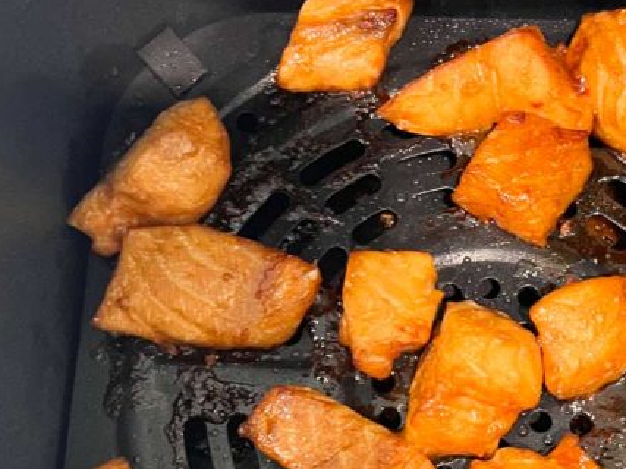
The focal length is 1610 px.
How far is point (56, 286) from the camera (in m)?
0.388
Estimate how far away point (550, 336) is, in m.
0.384
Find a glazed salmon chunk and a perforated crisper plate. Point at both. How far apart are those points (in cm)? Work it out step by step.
Glazed salmon chunk: at (207, 289), depth ≈ 38.4 cm
Perforated crisper plate: at (403, 201), depth ≈ 40.6 cm
Difference in the image plane ≈ 5.2 cm
Depth difference = 40.6 - 38.4 = 2.2 cm
Straight-line distance = √(difference in the image plane² + depth difference²) = √(5.2² + 2.2²) = 5.6 cm
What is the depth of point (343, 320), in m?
0.390
